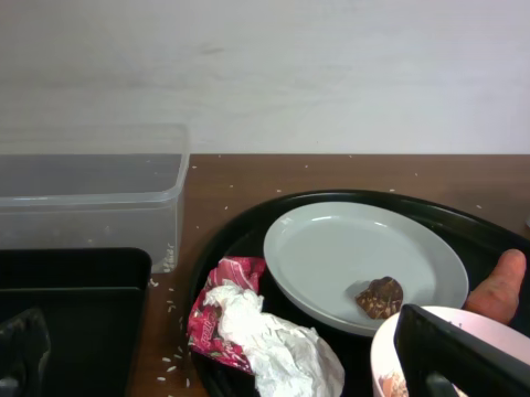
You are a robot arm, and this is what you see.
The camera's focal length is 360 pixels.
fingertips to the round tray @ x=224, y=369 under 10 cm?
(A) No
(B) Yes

(A)

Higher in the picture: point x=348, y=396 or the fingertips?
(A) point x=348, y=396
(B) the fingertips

(B)

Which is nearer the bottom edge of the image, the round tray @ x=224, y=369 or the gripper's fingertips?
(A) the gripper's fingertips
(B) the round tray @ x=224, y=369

(B)

